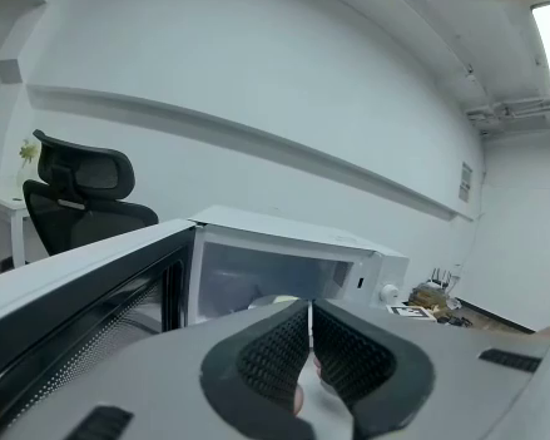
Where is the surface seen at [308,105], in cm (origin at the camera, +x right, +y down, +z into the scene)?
(22.3, -82.5, 121.5)

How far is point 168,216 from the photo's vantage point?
1.258 meters

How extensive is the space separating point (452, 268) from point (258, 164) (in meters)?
3.091

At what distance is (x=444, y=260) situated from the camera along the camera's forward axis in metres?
2.010

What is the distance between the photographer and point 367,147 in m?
1.364

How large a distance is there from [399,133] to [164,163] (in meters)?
1.947

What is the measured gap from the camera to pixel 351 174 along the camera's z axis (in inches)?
59.92

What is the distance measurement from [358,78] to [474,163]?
7.635 feet

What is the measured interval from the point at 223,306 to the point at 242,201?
3.297 ft

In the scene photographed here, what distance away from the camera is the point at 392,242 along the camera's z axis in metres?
1.736

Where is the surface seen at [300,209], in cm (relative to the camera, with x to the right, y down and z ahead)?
(19.3, -7.8, 146.1)

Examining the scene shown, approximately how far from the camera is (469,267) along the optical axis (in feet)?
6.532

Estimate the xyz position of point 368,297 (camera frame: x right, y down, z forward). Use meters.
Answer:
(0.186, 0.162, 0.340)

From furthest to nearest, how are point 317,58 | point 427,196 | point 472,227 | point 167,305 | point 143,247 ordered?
point 472,227, point 427,196, point 317,58, point 167,305, point 143,247

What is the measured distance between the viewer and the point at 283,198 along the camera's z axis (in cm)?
141.9

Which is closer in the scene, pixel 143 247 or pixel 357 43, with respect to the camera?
pixel 143 247

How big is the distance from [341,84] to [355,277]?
1526mm

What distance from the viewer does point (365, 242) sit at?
1.392ft

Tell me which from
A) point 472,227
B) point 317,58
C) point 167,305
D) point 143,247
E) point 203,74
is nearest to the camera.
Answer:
point 143,247

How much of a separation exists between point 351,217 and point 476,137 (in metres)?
2.694

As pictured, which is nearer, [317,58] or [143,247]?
[143,247]

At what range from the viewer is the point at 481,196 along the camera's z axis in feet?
6.302

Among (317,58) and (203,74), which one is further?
(317,58)
